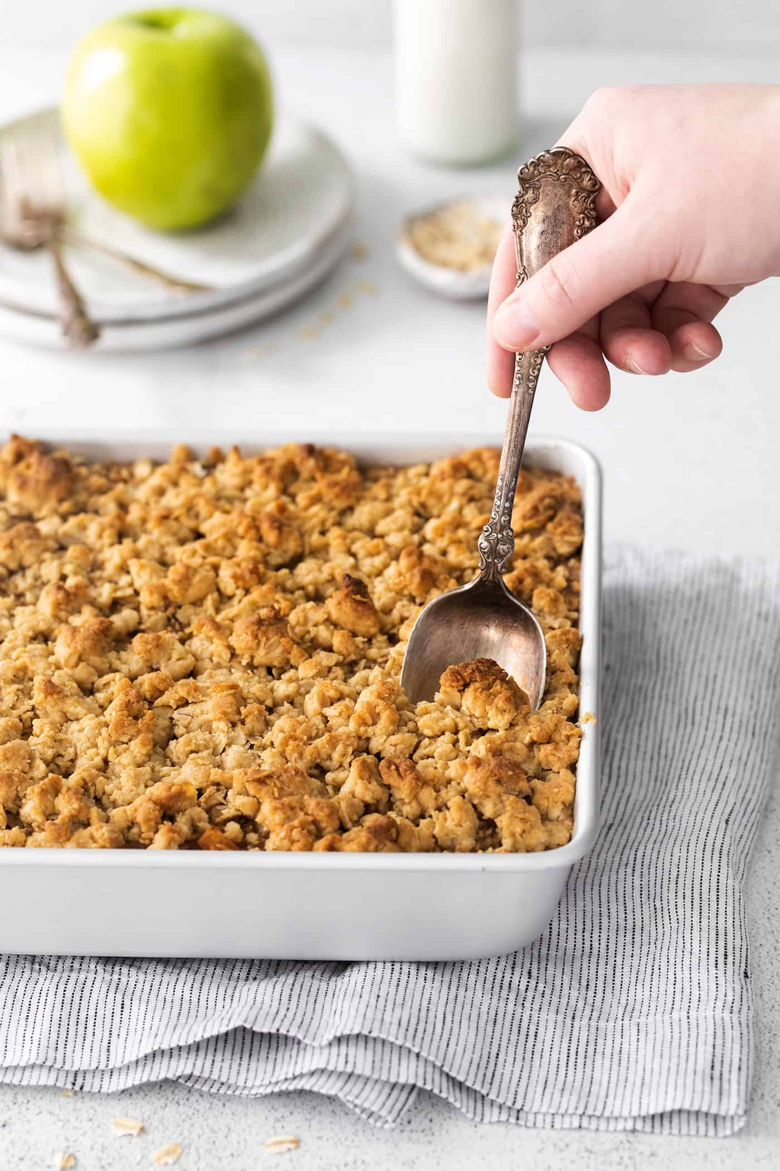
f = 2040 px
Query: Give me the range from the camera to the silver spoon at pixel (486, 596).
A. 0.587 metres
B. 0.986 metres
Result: A
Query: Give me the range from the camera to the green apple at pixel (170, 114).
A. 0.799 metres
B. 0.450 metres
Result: A
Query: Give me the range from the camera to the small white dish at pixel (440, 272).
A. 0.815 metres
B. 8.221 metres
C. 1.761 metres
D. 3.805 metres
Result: A
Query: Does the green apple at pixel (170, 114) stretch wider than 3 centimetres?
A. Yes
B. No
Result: A
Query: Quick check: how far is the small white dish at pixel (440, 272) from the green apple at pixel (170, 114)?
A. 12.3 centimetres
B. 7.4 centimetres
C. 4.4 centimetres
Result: A
